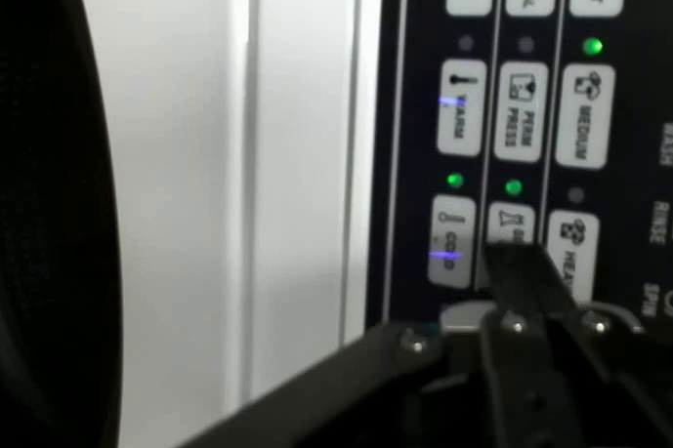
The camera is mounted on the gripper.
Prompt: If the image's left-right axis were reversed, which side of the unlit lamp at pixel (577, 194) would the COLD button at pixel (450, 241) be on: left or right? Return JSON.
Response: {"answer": "right"}

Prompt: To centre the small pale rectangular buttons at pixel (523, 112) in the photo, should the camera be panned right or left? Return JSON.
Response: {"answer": "right"}

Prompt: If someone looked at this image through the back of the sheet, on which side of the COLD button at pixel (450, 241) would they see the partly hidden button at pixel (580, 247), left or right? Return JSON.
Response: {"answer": "left"}

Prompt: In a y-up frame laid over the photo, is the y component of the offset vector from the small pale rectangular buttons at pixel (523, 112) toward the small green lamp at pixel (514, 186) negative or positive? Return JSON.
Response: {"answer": "negative"}

